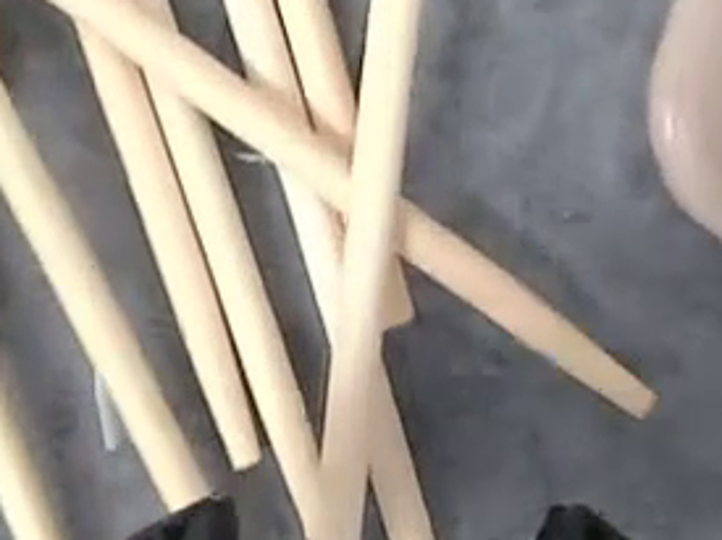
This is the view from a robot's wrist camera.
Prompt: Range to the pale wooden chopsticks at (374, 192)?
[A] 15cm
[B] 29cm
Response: A

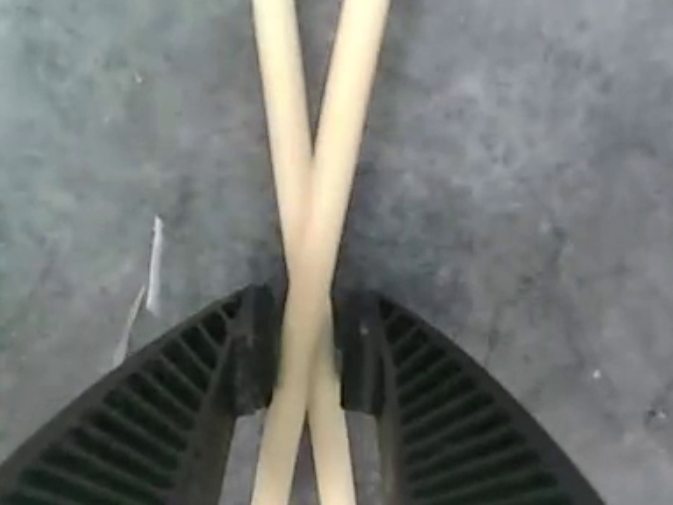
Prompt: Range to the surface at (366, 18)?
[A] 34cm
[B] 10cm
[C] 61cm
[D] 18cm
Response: B

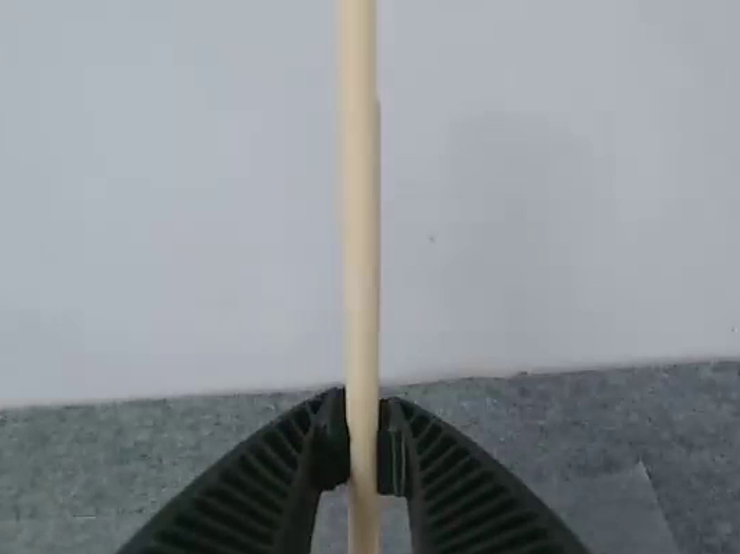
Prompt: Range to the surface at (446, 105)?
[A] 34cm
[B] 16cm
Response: A

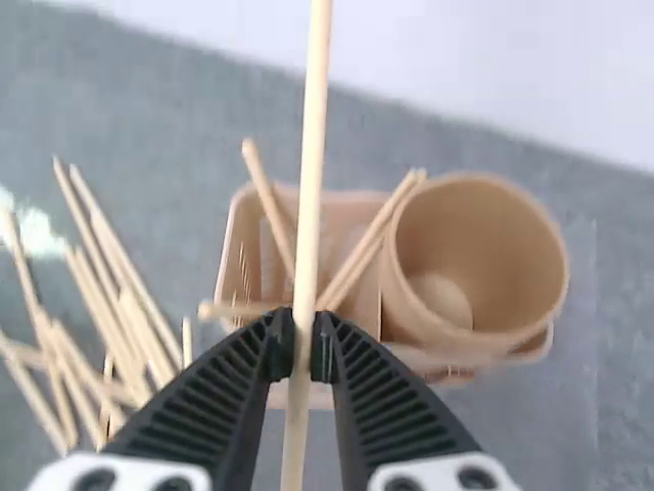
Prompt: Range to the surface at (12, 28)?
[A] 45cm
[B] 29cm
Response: A

